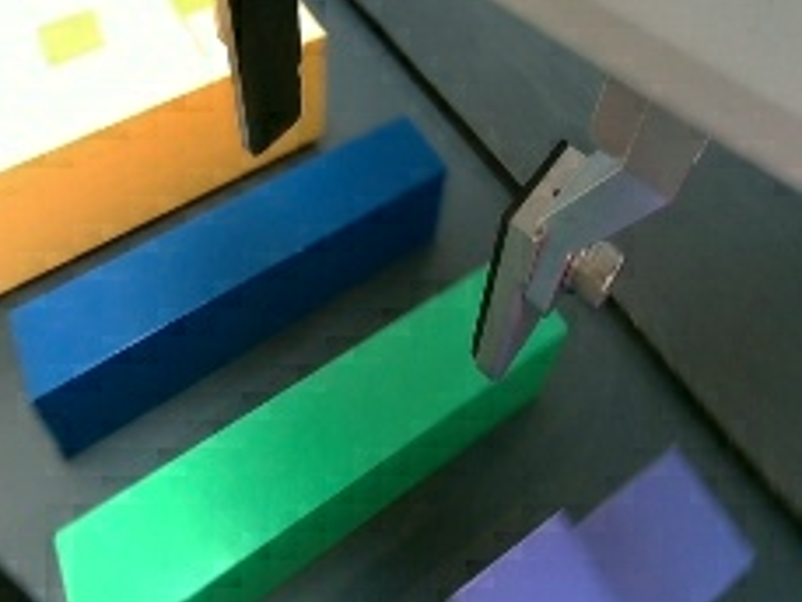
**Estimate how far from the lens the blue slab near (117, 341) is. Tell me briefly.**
It's roughly 21.6 centimetres from the lens.

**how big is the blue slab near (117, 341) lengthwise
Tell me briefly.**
Maybe 19.6 centimetres.

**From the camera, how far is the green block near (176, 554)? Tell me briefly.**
The camera is 17.9 centimetres from the green block near (176, 554).

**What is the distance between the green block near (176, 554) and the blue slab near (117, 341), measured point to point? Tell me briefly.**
Close to 7.3 centimetres.

